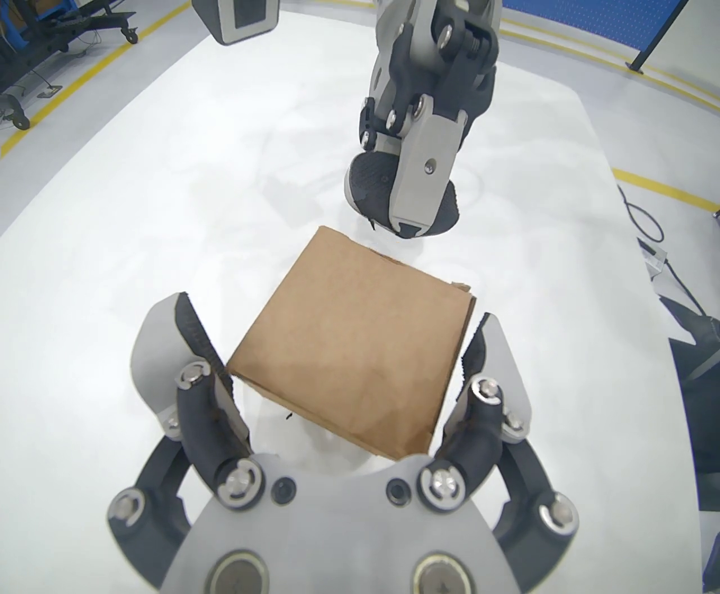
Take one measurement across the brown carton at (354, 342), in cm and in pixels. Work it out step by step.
Physical size: about 7.8 cm
Edges: (266, 304), (449, 383)
Size in the image = sqrt((449 - 266)^2 + (383 - 304)^2) = 199 px
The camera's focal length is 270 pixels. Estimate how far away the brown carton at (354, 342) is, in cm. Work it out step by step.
Distance = focal length * physical size / size in the image = 270 * 7.8 / 199 = 10.6 cm
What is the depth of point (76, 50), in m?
1.59
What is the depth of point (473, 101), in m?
0.11
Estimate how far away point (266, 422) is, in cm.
16.3
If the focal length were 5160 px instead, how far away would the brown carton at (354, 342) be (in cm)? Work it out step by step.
Distance = focal length * physical size / size in the image = 5160 * 7.8 / 199 = 202.3 cm
